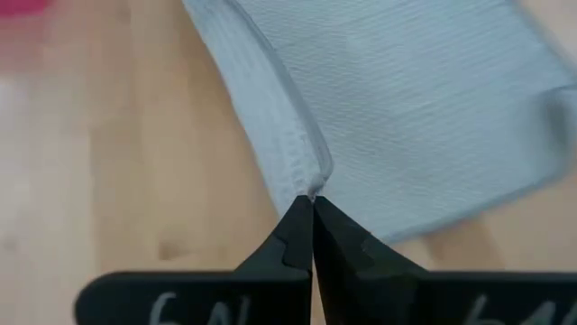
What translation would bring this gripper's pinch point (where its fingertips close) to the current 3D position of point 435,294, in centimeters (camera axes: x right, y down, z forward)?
(0.7, -0.3, -7.4)

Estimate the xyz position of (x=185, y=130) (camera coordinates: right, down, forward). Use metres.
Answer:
(-0.087, -0.028, 0.248)

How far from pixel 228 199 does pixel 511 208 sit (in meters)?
0.209

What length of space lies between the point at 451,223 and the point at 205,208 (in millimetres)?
182

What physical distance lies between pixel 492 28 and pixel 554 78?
0.221 ft

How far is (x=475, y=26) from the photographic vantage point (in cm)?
26.8

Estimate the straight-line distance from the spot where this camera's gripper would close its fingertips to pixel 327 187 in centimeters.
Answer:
11.6

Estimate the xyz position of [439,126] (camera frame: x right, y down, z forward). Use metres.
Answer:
(0.122, -0.030, 0.236)

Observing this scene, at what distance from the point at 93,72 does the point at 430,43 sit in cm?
31.4

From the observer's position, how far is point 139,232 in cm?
22.1

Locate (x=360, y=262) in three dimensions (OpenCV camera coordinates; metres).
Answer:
(0.015, 0.021, 0.062)

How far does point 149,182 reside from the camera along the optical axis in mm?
234

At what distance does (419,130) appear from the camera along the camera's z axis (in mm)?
236

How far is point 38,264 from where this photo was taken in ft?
0.712

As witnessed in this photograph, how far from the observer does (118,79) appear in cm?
27.0

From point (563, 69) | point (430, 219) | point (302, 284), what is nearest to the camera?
point (302, 284)

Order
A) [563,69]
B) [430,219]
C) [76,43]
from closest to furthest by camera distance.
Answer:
[430,219]
[563,69]
[76,43]

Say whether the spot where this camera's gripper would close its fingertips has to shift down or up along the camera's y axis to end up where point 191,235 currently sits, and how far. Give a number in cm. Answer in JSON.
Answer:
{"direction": "down", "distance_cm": 3.4}

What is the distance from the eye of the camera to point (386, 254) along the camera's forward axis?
0.210ft

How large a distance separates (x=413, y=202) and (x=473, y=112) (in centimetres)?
9.5

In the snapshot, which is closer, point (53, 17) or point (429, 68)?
point (429, 68)

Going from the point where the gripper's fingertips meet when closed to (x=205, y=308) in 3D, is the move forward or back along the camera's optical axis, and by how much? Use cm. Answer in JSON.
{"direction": "back", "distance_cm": 7.3}

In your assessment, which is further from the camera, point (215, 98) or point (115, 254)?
point (215, 98)

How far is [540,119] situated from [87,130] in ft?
1.239

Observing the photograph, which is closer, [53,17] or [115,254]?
[115,254]

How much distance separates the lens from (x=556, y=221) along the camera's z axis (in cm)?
20.7

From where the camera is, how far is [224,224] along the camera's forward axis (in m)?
0.219
